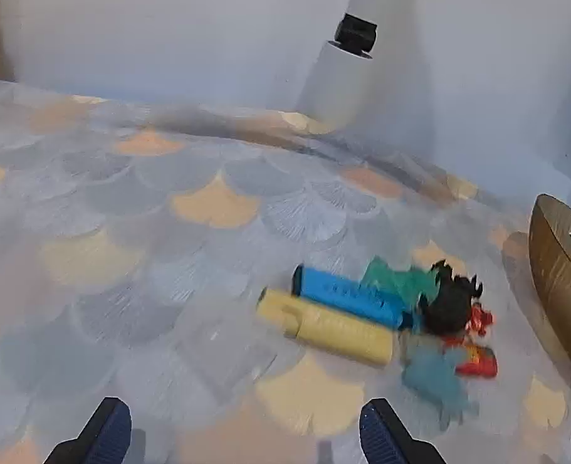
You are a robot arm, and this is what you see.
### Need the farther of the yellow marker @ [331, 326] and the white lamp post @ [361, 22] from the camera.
Of the yellow marker @ [331, 326] and the white lamp post @ [361, 22], the one farther from the camera is the white lamp post.

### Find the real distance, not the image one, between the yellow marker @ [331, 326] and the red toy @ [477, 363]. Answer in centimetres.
The distance of the yellow marker @ [331, 326] from the red toy @ [477, 363] is about 10.7 cm.

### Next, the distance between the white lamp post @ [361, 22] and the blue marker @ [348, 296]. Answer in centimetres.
In the real scene, the white lamp post @ [361, 22] and the blue marker @ [348, 296] are separated by 22.9 cm, point to point.

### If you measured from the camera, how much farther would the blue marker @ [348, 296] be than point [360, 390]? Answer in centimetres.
Along the optical axis, the blue marker @ [348, 296] is offset behind point [360, 390] by 3.4 cm.

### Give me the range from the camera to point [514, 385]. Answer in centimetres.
The distance from the camera to point [514, 385] comes out to 22.5 cm.

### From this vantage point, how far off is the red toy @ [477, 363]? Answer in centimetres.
Looking through the camera, the red toy @ [477, 363] is about 21.6 cm away.

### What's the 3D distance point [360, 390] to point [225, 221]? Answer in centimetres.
Going straight from point [360, 390] to point [225, 221] covers 13.5 cm.

